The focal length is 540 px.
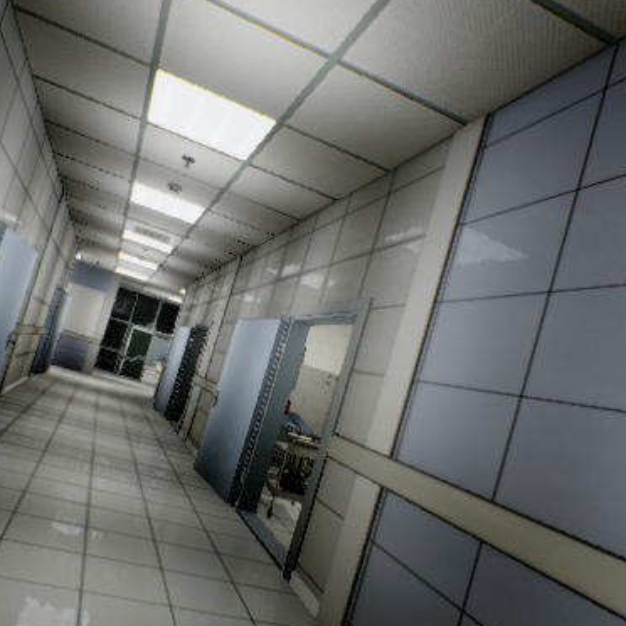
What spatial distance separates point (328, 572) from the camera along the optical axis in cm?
334

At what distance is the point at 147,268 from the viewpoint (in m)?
13.5

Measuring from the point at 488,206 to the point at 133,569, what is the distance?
3024mm

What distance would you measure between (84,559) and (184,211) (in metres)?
5.22

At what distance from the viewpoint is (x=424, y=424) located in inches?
120

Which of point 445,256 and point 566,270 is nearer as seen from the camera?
point 566,270

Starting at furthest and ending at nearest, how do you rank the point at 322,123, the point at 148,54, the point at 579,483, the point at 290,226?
1. the point at 290,226
2. the point at 322,123
3. the point at 148,54
4. the point at 579,483

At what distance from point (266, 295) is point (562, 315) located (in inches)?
188

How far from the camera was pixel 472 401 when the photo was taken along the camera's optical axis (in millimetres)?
2778

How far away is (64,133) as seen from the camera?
222 inches

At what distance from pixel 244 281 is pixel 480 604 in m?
6.56

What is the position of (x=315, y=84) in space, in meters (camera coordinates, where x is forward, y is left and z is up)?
(3.66, 0.01, 1.47)

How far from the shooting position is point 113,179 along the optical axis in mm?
6779

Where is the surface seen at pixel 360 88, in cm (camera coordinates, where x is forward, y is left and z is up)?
(355, -27, 139)

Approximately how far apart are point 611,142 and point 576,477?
146cm

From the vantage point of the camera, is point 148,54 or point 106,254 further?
point 106,254

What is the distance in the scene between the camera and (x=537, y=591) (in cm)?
208

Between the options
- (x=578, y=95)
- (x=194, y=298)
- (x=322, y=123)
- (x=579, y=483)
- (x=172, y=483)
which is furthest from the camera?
(x=194, y=298)

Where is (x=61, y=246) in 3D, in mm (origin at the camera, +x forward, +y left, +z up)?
(9842, 4813, 1250)

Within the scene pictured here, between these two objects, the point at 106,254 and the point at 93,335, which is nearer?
the point at 106,254

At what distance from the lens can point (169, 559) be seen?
3.49m

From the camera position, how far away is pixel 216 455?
6.11 m

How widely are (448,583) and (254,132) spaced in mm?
3560
